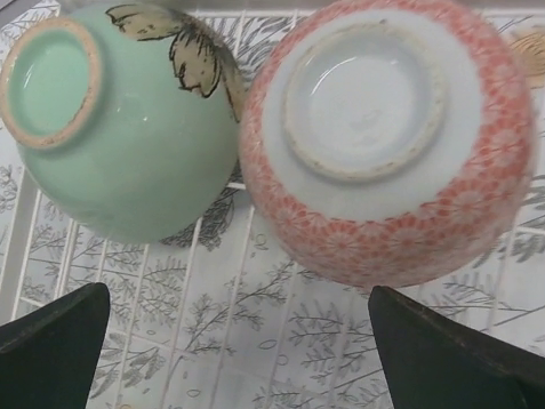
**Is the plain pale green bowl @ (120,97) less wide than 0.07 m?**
No.

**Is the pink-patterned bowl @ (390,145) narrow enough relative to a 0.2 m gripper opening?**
Yes.

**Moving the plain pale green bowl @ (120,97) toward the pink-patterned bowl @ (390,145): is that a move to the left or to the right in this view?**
Right.

